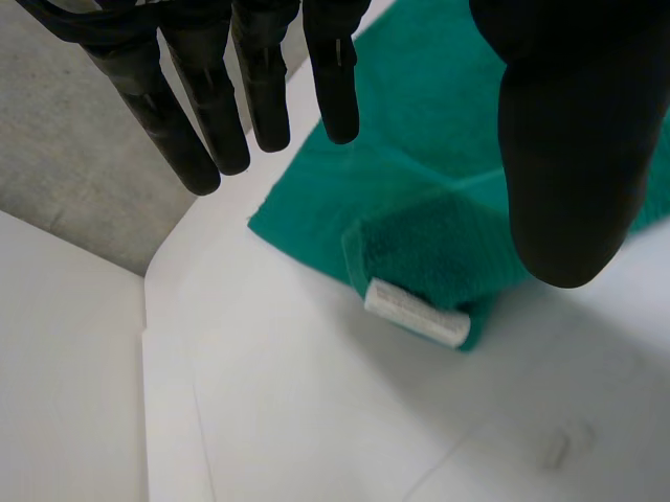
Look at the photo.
Along the viewing direction, how far away is the surface at (265, 382) (centimetres)?
29.6
Kindly provide the distance between the surface at (265, 382) and the surface at (517, 486). Use centimetres.
18.3
What is the depth value of the surface at (175, 416) (centimetres)?
36.0
Given the surface at (97, 137) and the surface at (321, 380), return the one closer to the camera.
surface at (321, 380)
Determine whether the surface at (51, 471) is located at a distance greater than 70 centimeters from the camera. (yes/no)
No
Relative to the camera, is the surface at (517, 486) nearer than the surface at (19, 381)? (yes/no)
Yes
What is the true 3D distance from the surface at (19, 381) to the surface at (175, 416) (centimetres)?
16.3
Using depth, how far is the surface at (97, 137) from the surface at (51, 471) (centimetres)?
40.2
